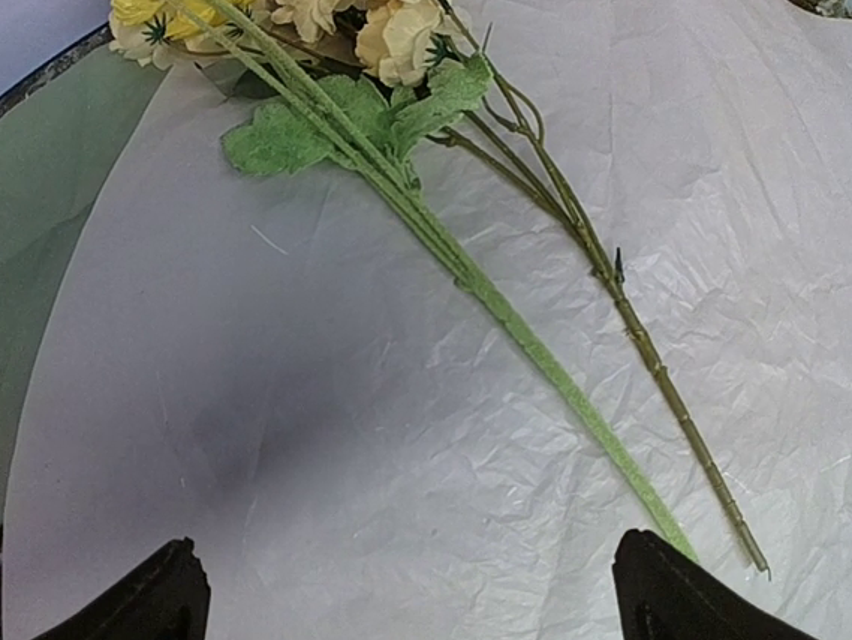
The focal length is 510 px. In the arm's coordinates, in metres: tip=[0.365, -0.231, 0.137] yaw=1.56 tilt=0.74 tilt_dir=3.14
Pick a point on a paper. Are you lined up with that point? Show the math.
Paper: pixel (268, 385)
Going straight down, the gripper lands at: (414, 514)
Offset right in the image: about -0.063 m
Offset up in the image: about 0.055 m
Image right, in the arm's axes = (cos(yaw), sin(yaw)) = (cos(1.56), sin(1.56)) = (0.011, 1.000)
Image up, in the arm's axes = (-sin(yaw), cos(yaw)) = (-1.000, 0.011)
Move = offset right * image right + offset up * image up = -0.063 * (0.011, 1.000) + 0.055 * (-1.000, 0.011) = (-0.056, -0.062) m
Target = tip + move = (0.365, -0.231) + (-0.056, -0.062) = (0.309, -0.293) m
Length of the move = sqrt((-0.056)^2 + (-0.062)^2) = 0.084 m
Lined up (within 0.02 m)? 0.084 >= 0.02, so no
